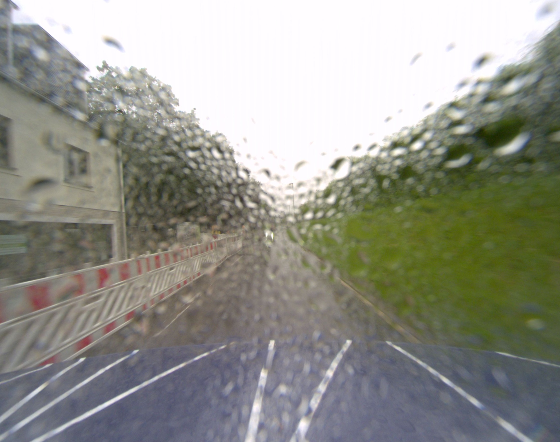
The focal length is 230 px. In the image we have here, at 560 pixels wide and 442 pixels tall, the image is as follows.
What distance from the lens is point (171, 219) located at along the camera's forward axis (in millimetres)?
19212

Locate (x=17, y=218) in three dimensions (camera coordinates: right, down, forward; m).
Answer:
(-6.90, -0.08, 5.75)

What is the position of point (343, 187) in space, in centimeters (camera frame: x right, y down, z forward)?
(517, -276, 1888)

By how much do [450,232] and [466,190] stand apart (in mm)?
3144

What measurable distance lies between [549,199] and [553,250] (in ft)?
4.33

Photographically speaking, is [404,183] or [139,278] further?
[404,183]

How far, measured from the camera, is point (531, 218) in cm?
368

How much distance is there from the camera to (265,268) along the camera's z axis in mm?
8832

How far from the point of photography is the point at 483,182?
6.75 m

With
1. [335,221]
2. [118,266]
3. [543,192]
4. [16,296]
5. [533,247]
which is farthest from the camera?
[335,221]

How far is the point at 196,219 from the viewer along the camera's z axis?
23.3 m

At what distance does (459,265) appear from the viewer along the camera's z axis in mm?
4033

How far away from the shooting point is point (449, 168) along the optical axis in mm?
7763

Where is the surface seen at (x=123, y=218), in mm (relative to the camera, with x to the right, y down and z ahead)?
(-7071, -130, 10041)

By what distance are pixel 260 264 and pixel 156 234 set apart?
1331cm

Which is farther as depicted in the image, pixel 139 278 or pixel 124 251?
pixel 124 251

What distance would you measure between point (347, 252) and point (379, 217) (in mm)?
2244

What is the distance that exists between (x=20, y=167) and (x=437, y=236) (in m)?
10.7

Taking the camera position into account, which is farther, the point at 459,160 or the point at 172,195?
the point at 172,195

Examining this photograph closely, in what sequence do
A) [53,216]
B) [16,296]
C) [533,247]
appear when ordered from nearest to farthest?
[533,247]
[16,296]
[53,216]

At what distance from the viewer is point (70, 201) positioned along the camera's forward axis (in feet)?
24.2

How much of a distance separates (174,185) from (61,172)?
8622mm

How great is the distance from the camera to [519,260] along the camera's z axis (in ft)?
11.0
